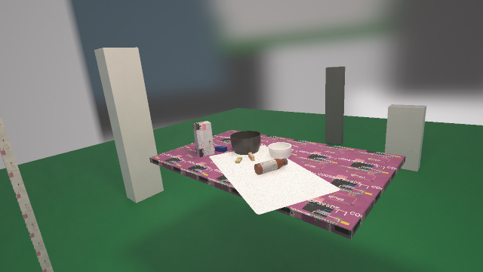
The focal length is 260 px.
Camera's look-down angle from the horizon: 16 degrees
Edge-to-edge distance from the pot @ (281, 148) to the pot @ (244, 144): 2.4 inches
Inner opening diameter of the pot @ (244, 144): 6.1 inches
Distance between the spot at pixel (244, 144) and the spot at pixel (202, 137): 8.5 inches
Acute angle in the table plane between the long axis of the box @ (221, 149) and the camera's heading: 57 degrees
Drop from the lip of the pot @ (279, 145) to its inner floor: 1.6 inches
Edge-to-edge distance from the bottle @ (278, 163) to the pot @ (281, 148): 2.8 inches
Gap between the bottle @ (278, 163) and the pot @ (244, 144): 7.7 inches
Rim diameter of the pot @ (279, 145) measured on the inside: 4.0 inches
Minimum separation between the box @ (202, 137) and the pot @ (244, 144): 3.6 inches
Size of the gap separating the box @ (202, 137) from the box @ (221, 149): 0.8 inches
